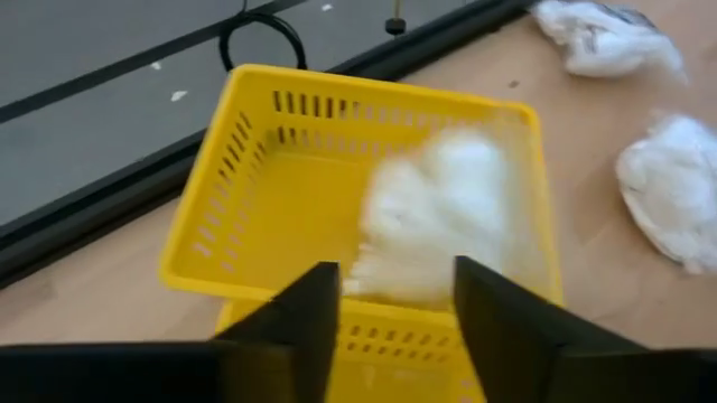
In the pointing direction, the distance still to close between the jaws and the white crinkly packet at (449, 213) is 55 mm.
